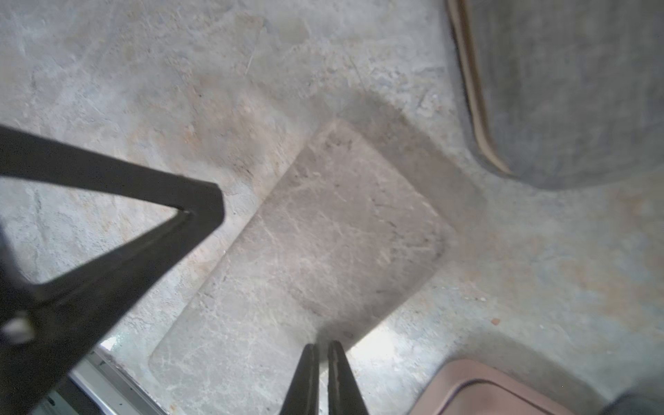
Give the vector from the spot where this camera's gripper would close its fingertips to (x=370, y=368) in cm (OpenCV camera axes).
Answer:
(2.6, 3.0, 3.6)

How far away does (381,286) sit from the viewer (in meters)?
0.089

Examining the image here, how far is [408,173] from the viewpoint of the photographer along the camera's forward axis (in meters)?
0.113

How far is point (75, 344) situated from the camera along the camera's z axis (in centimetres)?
6.2

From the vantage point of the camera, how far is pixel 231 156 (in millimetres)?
134

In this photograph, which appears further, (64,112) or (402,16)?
(64,112)

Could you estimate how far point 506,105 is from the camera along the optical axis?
6.7 cm

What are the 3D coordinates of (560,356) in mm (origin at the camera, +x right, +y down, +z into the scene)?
(115, 64, 113)

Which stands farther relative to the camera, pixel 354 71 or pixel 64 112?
pixel 64 112

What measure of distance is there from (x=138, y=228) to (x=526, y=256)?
229 mm

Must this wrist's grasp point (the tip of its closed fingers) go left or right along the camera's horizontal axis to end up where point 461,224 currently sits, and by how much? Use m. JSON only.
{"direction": "right", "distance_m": 0.066}

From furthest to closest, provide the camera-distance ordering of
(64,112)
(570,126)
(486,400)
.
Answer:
(64,112), (486,400), (570,126)

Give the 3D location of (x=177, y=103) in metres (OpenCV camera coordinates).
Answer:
(-0.086, -0.062, 0.137)

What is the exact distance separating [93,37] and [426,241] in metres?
0.219

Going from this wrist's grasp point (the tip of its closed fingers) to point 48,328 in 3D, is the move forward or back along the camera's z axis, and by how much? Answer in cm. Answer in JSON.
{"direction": "back", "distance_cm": 3.5}

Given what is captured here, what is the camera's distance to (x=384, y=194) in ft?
0.275

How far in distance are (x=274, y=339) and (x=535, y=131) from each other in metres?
0.116

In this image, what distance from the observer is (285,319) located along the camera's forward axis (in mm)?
101

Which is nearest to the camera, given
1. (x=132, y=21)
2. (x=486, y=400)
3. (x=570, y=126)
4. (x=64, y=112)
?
(x=570, y=126)

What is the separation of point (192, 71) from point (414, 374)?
0.200 meters

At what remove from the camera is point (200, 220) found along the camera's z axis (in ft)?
0.318

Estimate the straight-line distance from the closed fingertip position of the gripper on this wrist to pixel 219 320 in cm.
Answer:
5.2

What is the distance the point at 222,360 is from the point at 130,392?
15.6 cm

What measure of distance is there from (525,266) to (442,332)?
5.0 centimetres

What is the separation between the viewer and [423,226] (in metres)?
0.082

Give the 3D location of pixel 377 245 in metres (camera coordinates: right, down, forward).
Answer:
(0.020, 0.011, 0.087)

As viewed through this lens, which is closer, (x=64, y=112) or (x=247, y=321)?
(x=247, y=321)
